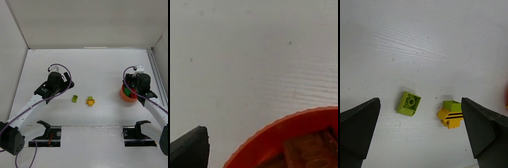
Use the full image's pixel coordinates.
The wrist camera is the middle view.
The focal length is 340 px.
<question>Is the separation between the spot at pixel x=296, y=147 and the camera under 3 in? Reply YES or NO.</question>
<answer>NO</answer>
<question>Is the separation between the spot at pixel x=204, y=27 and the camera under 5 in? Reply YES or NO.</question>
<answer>NO</answer>
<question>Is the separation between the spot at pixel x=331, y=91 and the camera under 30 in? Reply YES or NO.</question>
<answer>YES</answer>
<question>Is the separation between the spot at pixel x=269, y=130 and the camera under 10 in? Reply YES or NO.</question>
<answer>YES</answer>
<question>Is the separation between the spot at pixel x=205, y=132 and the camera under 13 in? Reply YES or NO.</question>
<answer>YES</answer>
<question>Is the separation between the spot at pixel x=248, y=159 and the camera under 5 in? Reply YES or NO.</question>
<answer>NO</answer>
